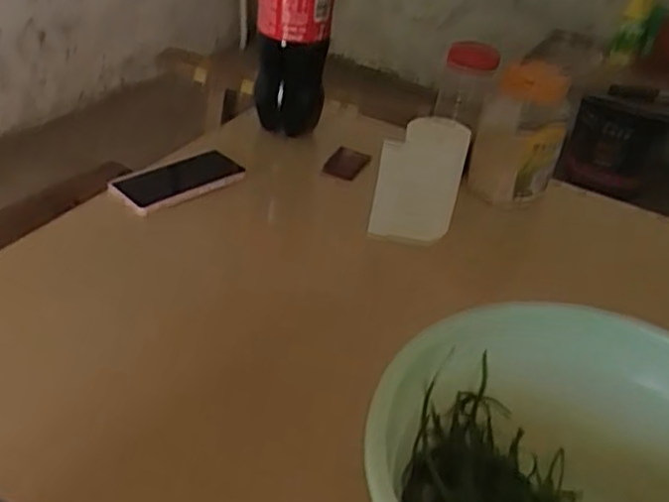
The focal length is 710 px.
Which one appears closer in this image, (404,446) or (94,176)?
(404,446)

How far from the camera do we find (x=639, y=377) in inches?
22.80

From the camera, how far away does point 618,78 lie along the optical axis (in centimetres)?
219.7

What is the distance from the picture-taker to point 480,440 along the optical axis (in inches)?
23.47

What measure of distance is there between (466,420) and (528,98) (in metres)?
0.553

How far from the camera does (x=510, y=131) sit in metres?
1.051

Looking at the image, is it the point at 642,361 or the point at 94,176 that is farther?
the point at 94,176

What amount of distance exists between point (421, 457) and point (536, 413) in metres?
0.123

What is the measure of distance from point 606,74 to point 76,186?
1.650 meters

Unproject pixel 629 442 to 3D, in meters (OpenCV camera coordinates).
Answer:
(0.249, 0.162, 0.603)

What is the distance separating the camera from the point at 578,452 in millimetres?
629

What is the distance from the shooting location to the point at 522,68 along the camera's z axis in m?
0.965

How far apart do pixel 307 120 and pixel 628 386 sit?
65.8cm

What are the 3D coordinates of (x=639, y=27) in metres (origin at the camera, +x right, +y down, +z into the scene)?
(1.066, -0.782, 2.494)

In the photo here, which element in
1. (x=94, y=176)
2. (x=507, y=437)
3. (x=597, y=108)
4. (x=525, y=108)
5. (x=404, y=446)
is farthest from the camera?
(x=597, y=108)

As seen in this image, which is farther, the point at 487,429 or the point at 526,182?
the point at 526,182

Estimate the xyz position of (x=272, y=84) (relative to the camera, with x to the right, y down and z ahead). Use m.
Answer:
(-0.088, -0.237, 1.017)

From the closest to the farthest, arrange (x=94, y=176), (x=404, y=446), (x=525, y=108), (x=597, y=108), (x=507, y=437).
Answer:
(x=404, y=446) → (x=507, y=437) → (x=525, y=108) → (x=94, y=176) → (x=597, y=108)

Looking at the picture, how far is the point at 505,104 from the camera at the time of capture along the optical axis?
3.288 ft

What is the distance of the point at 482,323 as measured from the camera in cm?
57.3

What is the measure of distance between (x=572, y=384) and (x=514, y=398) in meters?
0.050

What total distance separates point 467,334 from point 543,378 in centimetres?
8.6

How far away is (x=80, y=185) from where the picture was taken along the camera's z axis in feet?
4.287
